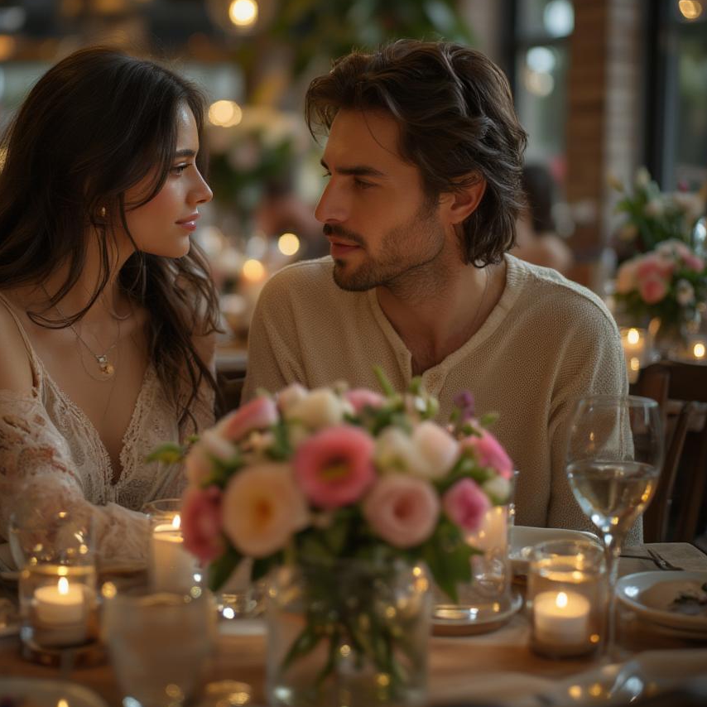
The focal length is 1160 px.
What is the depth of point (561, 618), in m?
1.320
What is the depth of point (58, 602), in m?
1.295
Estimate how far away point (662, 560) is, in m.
1.647
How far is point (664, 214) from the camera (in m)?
3.592
